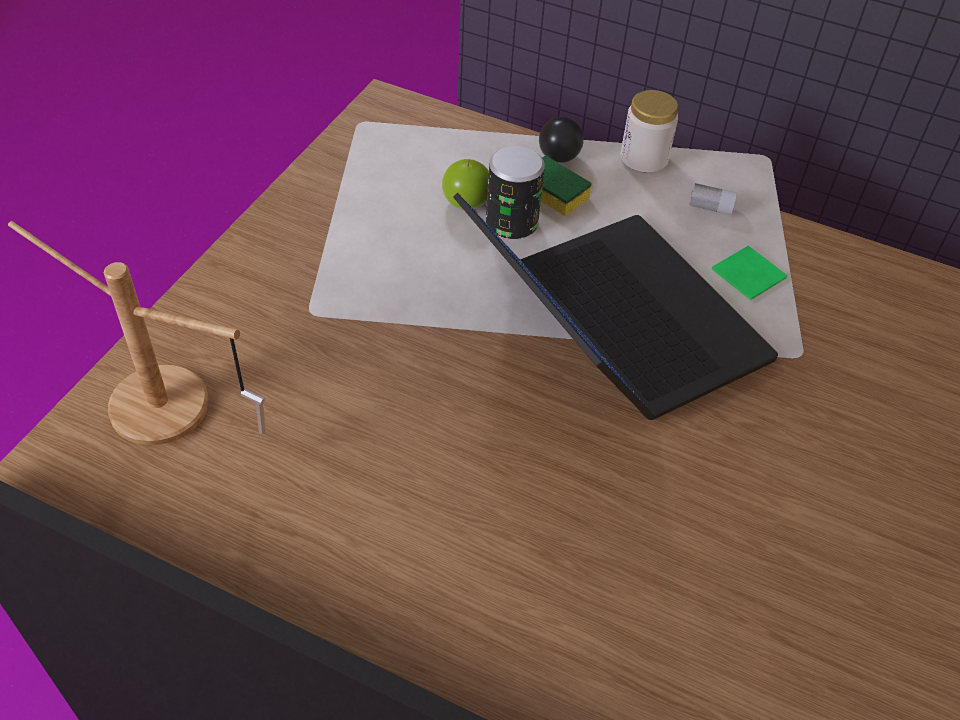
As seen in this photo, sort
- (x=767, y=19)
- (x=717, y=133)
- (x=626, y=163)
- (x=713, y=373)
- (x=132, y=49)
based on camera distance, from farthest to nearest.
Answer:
1. (x=132, y=49)
2. (x=717, y=133)
3. (x=767, y=19)
4. (x=626, y=163)
5. (x=713, y=373)

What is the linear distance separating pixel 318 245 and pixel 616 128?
30.46 inches

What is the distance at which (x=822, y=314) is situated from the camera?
1344mm

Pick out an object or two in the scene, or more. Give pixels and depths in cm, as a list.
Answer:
- laptop [640, 313]: 131.2 cm
- can [514, 192]: 134.2 cm

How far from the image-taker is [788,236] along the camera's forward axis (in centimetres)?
144.1

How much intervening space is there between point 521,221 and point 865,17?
0.670 m

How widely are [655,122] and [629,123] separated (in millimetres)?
43

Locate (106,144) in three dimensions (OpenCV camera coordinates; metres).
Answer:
(-0.956, -0.552, 2.602)

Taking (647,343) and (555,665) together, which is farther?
(647,343)

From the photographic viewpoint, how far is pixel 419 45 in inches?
116.37

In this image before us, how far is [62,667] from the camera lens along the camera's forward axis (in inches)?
52.90

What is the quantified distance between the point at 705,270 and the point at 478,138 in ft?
1.359

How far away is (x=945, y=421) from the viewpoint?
1.235 meters

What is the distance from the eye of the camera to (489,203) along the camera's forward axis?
1.386 m

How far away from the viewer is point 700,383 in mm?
1241

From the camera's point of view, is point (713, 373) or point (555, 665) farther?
point (713, 373)

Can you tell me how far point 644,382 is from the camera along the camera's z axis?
1.237 m

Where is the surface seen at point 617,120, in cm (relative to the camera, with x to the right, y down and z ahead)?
(25.9, -45.1, 191.3)
